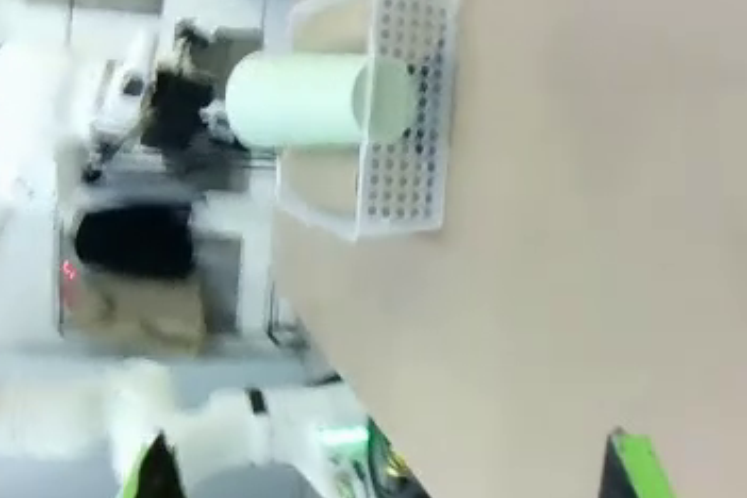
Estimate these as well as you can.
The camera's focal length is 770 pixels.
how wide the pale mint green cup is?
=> 71 mm
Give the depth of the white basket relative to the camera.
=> 563 mm
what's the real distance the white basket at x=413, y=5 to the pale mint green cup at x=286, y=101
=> 125 mm
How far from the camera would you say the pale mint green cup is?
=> 599 mm
